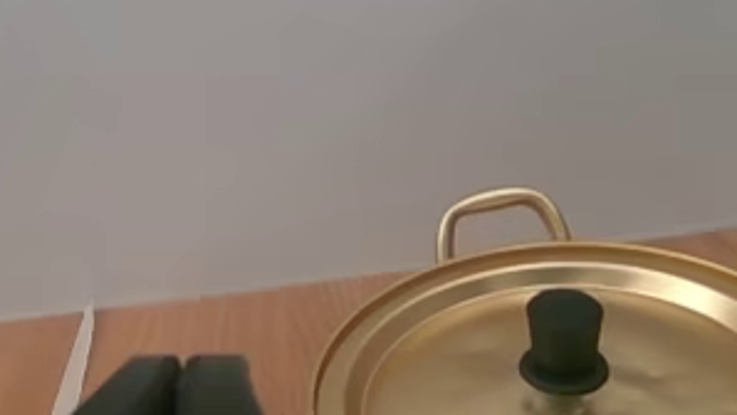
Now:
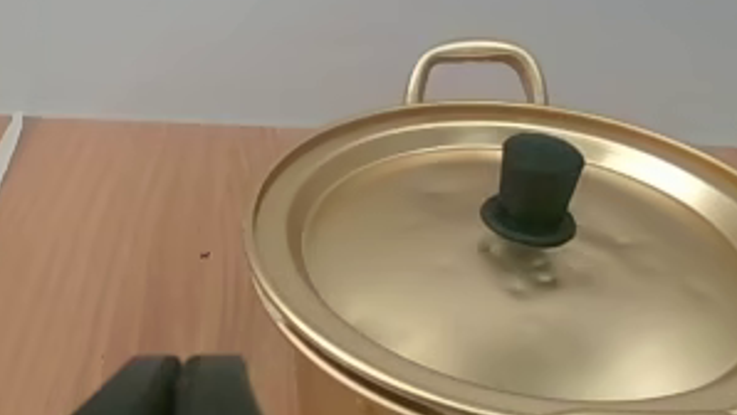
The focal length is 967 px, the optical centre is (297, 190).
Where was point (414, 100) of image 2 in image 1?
[445, 256]
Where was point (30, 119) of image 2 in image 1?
[101, 312]
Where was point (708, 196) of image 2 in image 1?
[732, 309]
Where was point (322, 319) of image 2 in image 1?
out of view
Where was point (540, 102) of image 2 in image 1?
[563, 238]
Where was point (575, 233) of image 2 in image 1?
[609, 375]
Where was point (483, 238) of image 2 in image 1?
[524, 395]
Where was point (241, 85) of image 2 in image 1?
[287, 248]
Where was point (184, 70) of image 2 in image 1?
[233, 244]
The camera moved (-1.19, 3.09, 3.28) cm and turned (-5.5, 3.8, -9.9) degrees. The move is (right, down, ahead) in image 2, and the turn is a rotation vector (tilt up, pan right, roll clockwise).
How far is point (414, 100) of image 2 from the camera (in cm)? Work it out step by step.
Match in image 1: (445, 256)
Lens distortion: small
With the camera's turn undone = (445, 256) rotated by (5.5, -3.8, 9.9) degrees = (374, 182)
Disparity in y = 182 - 100 = 82 px
Pixels from centre = 182 - 190 = -8 px
Depth = (focal length * move down - pixels from centre * move ahead) / disparity = (967 * 3.09 - (-8) * 3.28) / 82 = (2988.03 - (-26.24)) / 82 = 3014.27 / 82 = 36.8 cm
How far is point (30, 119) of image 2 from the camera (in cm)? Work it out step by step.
Match in image 1: (101, 312)
Lens distortion: small
With the camera's turn undone = (101, 312) rotated by (5.5, -3.8, 9.9) degrees = (24, 179)
Disparity in y = 179 - 119 = 60 px
Pixels from centre = 179 - 190 = -11 px
Depth = (focal length * move down - pixels from centre * move ahead) / disparity = (967 * 3.09 - (-11) * 3.28) / 60 = (2988.03 - (-36.08)) / 60 = 3024.11 / 60 = 50.4 cm
